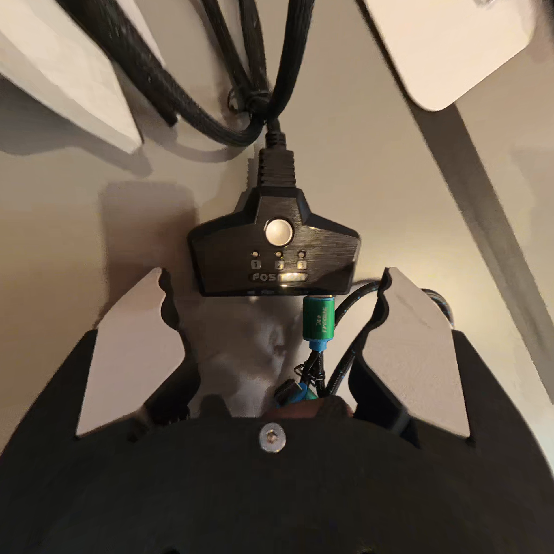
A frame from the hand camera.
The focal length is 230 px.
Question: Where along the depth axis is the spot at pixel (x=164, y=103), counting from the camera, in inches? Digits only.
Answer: 3.8

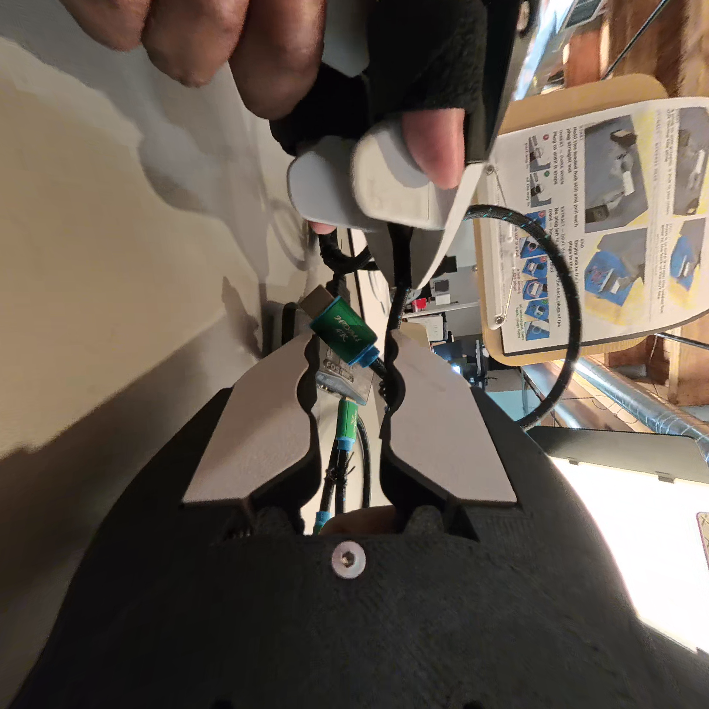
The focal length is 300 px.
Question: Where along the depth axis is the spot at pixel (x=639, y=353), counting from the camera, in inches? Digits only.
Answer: 143.8

